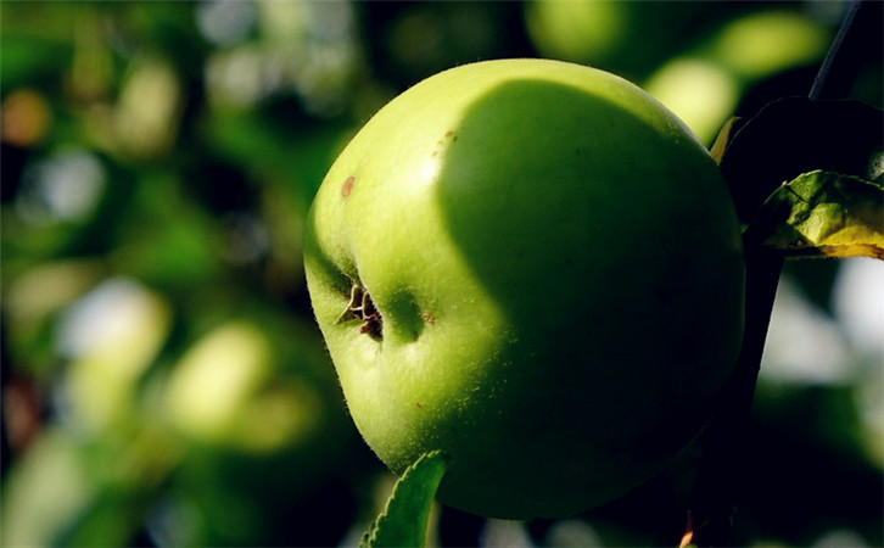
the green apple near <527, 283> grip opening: 7.0 cm.
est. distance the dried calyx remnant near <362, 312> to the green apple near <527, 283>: 4.4 cm.
